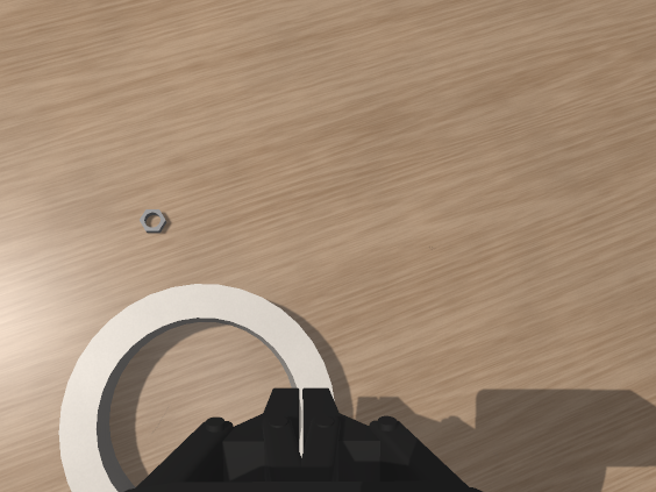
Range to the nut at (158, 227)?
About 25.1 cm.
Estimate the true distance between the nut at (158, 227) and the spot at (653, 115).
About 24.9 cm.
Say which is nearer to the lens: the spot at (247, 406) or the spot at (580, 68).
The spot at (247, 406).
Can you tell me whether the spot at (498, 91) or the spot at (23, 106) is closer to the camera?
The spot at (23, 106).
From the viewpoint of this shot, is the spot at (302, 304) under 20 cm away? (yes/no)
No.
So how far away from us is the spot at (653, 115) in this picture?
About 30.6 cm.
